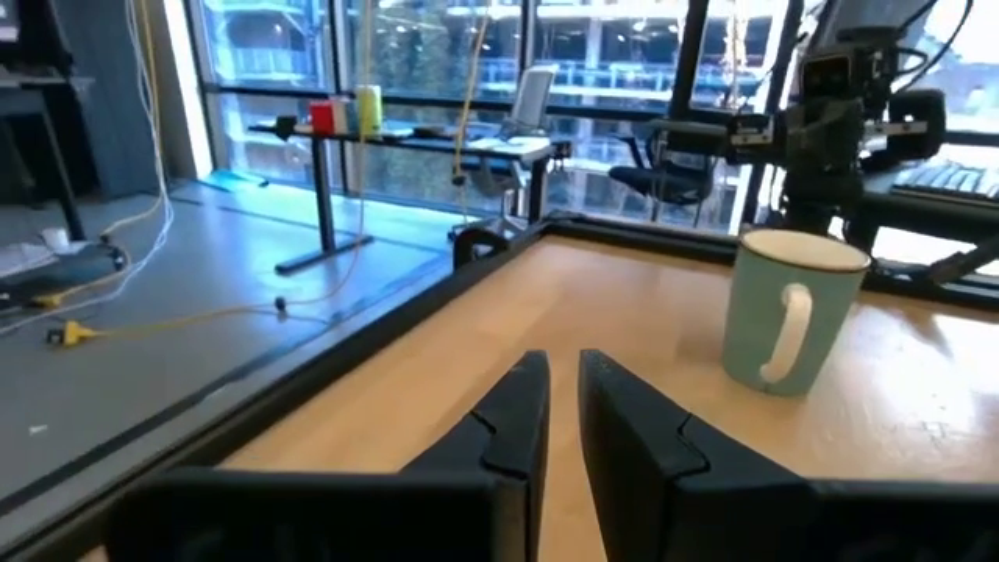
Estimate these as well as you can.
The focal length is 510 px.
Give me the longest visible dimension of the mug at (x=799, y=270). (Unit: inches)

About 5.5 in.

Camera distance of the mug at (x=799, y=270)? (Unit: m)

About 0.375 m.

